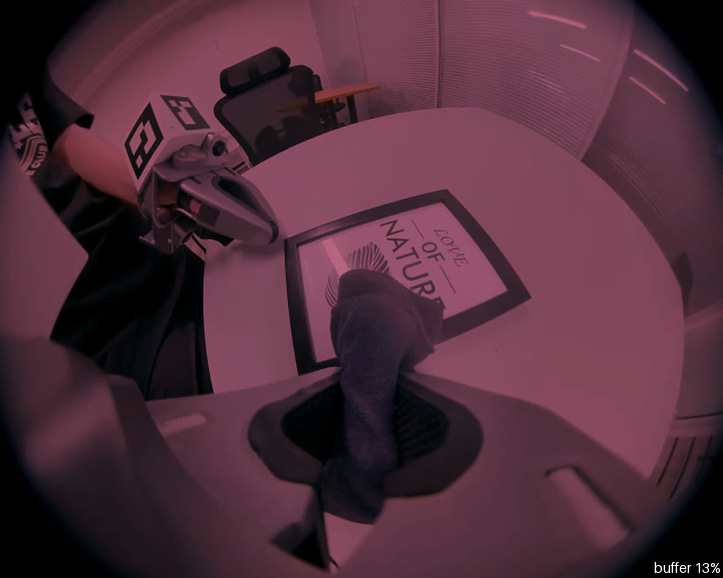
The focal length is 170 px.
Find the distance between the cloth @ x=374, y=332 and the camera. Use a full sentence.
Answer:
Looking through the camera, the cloth @ x=374, y=332 is about 0.094 m away.
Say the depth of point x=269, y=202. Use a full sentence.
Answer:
Point x=269, y=202 has a depth from the camera of 0.240 m.
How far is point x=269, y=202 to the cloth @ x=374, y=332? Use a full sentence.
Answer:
The distance from point x=269, y=202 to the cloth @ x=374, y=332 is 0.268 m.
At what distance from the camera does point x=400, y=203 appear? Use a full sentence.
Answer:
Judging by eye, point x=400, y=203 is 0.188 m from the camera.
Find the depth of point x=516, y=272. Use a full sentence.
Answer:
The z-distance from the camera to point x=516, y=272 is 0.133 m.
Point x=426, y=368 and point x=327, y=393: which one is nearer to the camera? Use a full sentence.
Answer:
Out of point x=426, y=368 and point x=327, y=393, closest to the camera is point x=327, y=393.
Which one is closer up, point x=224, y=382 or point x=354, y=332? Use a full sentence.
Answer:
Measured from the camera, the closer of point x=224, y=382 and point x=354, y=332 is point x=354, y=332.
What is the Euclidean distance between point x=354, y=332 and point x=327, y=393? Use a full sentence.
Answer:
The distance from point x=354, y=332 to point x=327, y=393 is 0.036 m.
